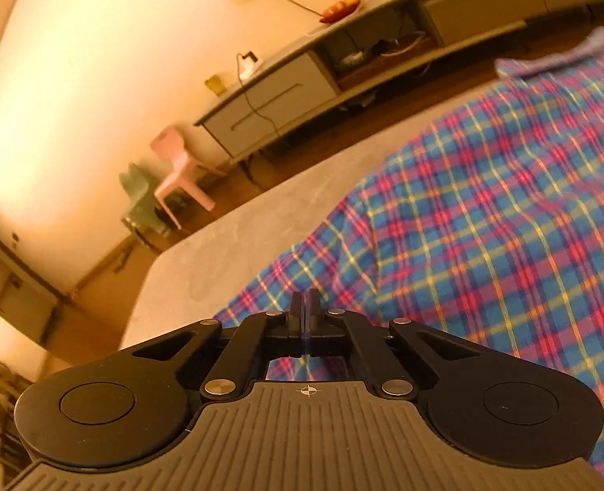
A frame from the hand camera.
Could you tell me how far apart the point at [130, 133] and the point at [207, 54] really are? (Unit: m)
about 0.79 meters
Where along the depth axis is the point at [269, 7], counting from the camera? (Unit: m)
about 1.16 meters
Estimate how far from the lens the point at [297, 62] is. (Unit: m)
about 1.07 meters
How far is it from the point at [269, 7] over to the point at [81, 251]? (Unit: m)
about 2.91 meters
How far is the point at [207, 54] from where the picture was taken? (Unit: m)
about 1.35 meters
